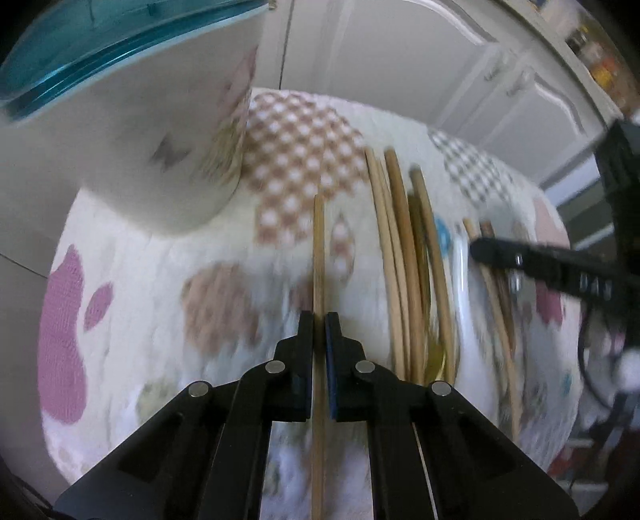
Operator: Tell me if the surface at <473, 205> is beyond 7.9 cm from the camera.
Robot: yes
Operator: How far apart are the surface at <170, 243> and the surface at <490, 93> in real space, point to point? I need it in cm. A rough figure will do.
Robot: A straight line from the surface at <170, 243> to the surface at <490, 93> would be 64 cm long.
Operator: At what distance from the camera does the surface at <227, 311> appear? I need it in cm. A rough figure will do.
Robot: The estimated depth of the surface at <227, 311> from the camera is 12 cm.
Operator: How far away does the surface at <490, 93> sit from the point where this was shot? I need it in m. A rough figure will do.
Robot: Seen from the camera, the surface at <490, 93> lies at a depth of 0.35 m.
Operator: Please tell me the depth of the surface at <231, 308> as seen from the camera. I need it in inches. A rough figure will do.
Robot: The depth of the surface at <231, 308> is 5 in.
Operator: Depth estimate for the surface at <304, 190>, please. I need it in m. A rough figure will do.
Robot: Along the camera's viewing axis, the surface at <304, 190> is 0.15 m out.
